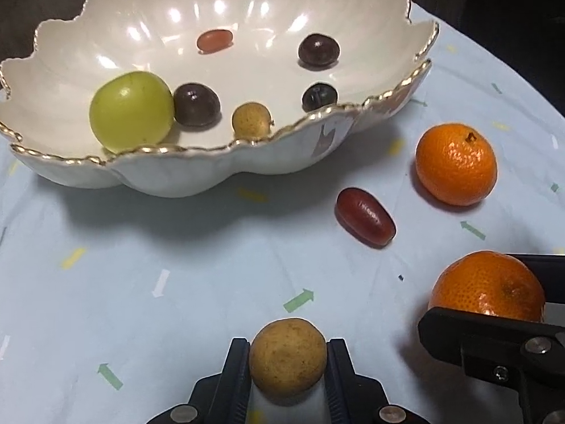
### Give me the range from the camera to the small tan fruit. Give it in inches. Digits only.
4.1

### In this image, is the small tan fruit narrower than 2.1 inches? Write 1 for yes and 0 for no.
1

